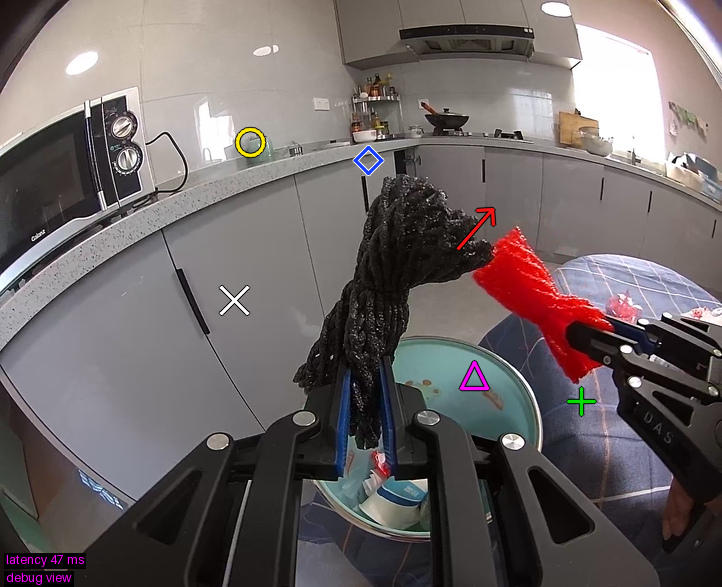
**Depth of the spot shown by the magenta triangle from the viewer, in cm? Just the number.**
29.6

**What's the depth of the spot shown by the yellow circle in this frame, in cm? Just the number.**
105.6

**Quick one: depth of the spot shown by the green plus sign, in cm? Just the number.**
17.8

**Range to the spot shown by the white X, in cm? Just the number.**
56.8

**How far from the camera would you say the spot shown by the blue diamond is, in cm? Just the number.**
103.3

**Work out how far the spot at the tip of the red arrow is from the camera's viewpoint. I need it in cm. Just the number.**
160.1

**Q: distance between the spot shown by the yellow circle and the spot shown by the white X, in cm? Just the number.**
89.2

